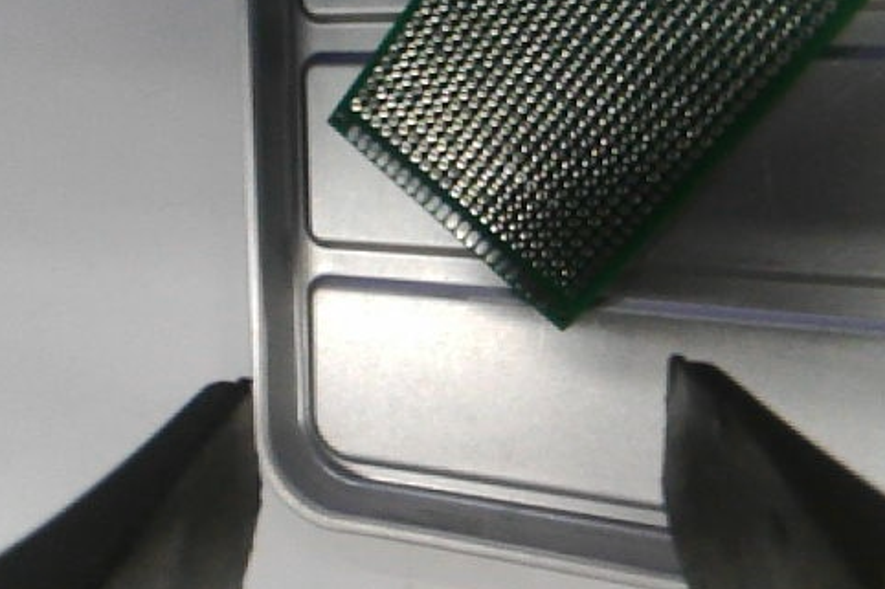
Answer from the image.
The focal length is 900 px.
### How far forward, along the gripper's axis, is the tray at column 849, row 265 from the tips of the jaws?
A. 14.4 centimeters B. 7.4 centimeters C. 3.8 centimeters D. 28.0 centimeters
C

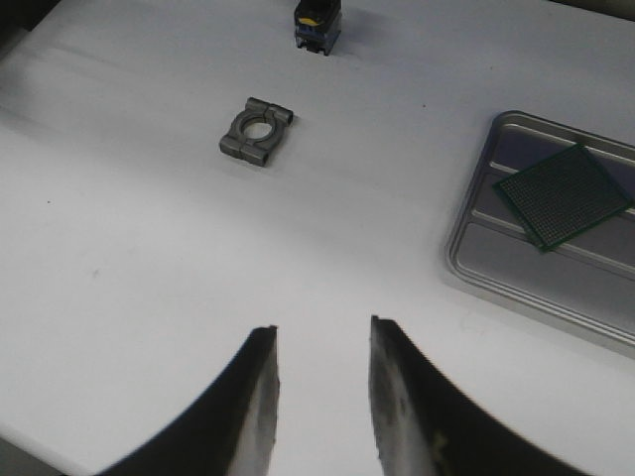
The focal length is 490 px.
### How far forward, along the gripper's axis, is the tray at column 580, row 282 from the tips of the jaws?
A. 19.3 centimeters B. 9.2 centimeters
A

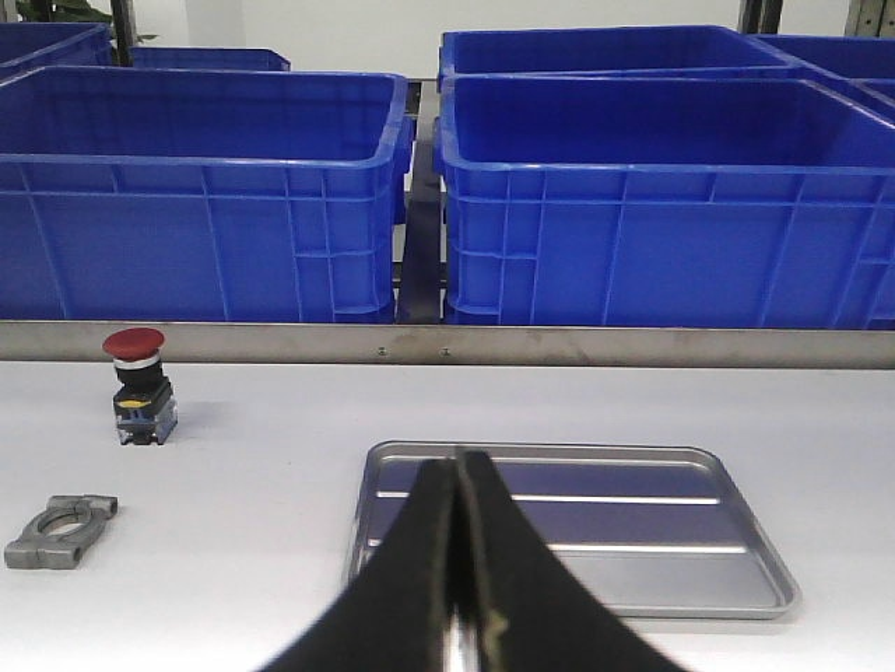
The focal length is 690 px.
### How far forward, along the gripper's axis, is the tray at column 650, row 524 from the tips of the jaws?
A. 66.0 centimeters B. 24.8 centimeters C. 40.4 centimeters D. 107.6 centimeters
B

